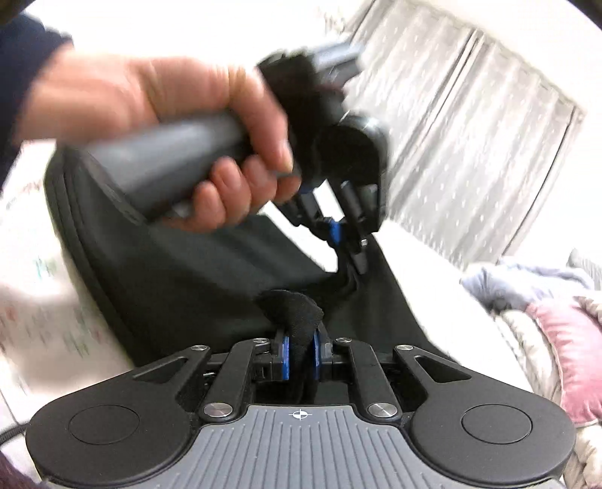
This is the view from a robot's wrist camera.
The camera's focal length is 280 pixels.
In this image, the depth of the spot at pixel (520, 189) is roughly 1.855 m.
Of the spot at pixel (223, 173) and the spot at pixel (464, 86), nearest the camera position is the spot at pixel (223, 173).
As far as I can tell, the spot at pixel (198, 156) is 0.109 m from the camera.
Depth comparison of the spot at pixel (511, 337) and the spot at pixel (242, 361): the farther is the spot at pixel (511, 337).
The estimated depth of the spot at pixel (396, 135) from the camera is 2.156 m.
Going straight from the spot at pixel (223, 173) to the spot at pixel (464, 86) covers 2.643 m.
The 3D distance between the spot at pixel (511, 337) and the spot at pixel (520, 189) comes to 1.937 m.
The estimated distance from the spot at pixel (396, 135) to the spot at pixel (242, 361) is 2.471 m.
